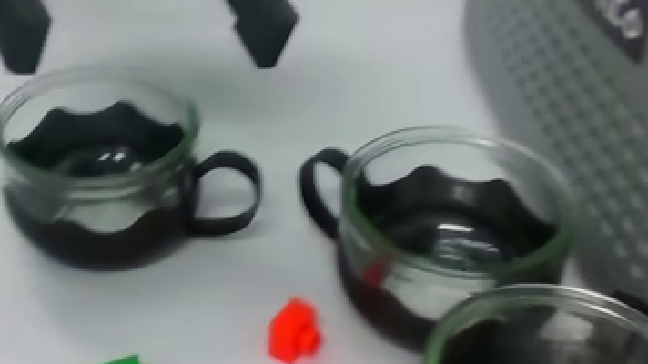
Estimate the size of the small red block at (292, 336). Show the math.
Real size ≈ 1.9 cm
Edge pixels: (274, 355), (314, 315)
Size in the image = √((314 − 274)² + (355 − 315)²) = 57 px
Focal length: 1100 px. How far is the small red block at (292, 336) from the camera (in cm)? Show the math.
Distance = focal length × real size ÷ size in the image = 1100 × 1.9 ÷ 57 = 36.7 cm
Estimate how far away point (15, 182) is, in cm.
38.6
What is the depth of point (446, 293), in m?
0.341
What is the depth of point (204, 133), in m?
0.469
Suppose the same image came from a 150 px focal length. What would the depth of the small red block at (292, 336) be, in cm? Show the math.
Distance = focal length × real size ÷ size in the image = 150 × 1.9 ÷ 57 = 5.0 cm
